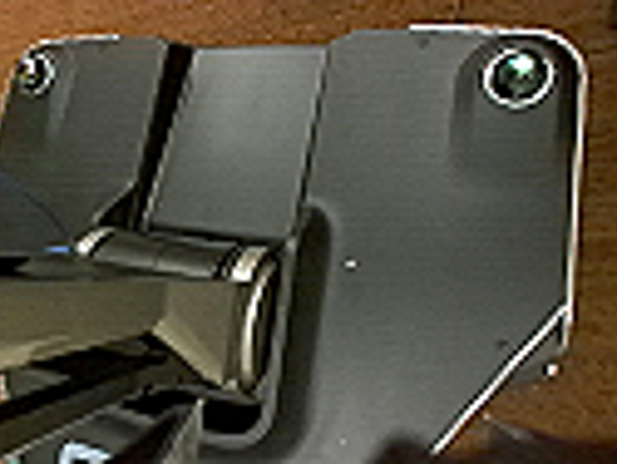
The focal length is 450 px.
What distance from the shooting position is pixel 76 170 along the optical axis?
50.4cm

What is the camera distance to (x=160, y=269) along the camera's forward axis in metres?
0.343

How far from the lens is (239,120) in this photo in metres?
0.498

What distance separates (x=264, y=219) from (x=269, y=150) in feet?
0.257

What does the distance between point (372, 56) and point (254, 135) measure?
146 millimetres

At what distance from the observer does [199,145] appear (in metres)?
0.502

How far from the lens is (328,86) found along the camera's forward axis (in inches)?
17.96

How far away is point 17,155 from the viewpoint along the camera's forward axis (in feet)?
1.733

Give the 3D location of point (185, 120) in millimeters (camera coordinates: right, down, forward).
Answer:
(-145, -130, 513)

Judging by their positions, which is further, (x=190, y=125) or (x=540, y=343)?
(x=190, y=125)

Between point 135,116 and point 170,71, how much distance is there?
6.7 cm

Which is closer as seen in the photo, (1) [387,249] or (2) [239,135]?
(1) [387,249]

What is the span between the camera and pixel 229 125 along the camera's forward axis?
50.0 centimetres

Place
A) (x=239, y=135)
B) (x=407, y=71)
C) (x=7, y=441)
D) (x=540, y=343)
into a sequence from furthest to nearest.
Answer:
(x=239, y=135), (x=407, y=71), (x=540, y=343), (x=7, y=441)

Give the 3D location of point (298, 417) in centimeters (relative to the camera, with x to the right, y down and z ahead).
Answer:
(-0.9, 16.6, 40.0)

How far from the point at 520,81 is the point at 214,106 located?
312mm

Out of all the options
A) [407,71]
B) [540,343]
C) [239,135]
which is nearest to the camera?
[540,343]

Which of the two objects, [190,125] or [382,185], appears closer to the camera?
[382,185]

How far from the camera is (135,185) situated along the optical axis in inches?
19.03

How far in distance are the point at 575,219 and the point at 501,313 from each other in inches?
3.90

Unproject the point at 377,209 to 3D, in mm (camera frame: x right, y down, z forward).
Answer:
(65, -21, 429)

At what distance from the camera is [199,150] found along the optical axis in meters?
0.501

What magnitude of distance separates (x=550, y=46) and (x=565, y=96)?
49 mm
